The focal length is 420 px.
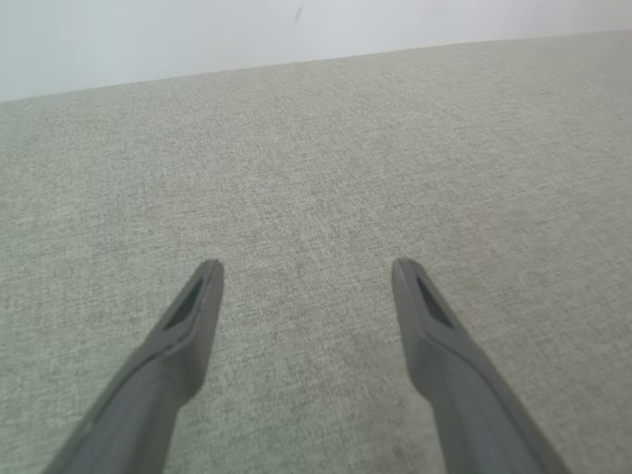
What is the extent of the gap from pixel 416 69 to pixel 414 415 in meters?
0.258

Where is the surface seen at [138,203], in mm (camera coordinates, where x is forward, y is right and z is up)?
(177, -75, 14)

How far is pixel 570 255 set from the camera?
0.164 meters

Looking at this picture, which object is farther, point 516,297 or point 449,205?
point 449,205

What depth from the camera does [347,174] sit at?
0.646 ft

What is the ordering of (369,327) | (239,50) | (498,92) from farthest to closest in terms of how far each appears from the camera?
(239,50) > (498,92) > (369,327)

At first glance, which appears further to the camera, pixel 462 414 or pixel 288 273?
pixel 288 273

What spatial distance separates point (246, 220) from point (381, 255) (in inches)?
2.20

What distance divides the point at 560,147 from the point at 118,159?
0.225m

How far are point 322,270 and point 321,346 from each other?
0.106 feet

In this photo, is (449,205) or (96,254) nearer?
(96,254)

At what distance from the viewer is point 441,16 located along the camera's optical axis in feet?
1.811

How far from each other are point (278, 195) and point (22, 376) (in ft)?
0.373

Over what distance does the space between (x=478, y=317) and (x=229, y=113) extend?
178 mm

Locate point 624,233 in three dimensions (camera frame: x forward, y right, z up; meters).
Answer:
(0.174, 0.128, 0.002)

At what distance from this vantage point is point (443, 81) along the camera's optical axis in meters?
0.286

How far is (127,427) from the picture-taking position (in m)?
0.063

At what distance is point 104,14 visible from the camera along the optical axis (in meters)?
0.432

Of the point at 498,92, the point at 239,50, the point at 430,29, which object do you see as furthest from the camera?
the point at 430,29

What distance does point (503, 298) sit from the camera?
147 mm

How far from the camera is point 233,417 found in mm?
112

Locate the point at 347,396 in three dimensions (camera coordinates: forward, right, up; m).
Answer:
(0.118, 0.009, -0.046)

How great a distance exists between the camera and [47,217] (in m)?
0.170
